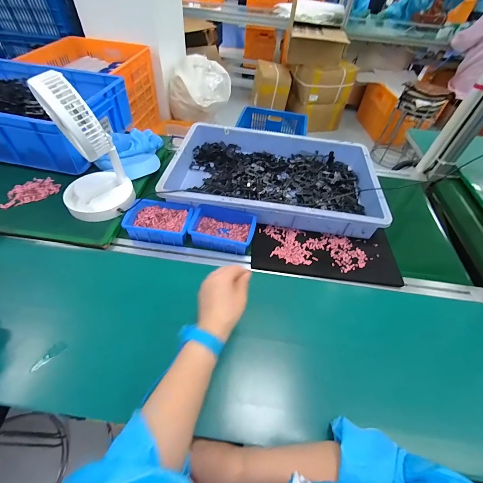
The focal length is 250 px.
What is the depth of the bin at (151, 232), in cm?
63.0
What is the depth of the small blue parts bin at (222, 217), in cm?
61.5
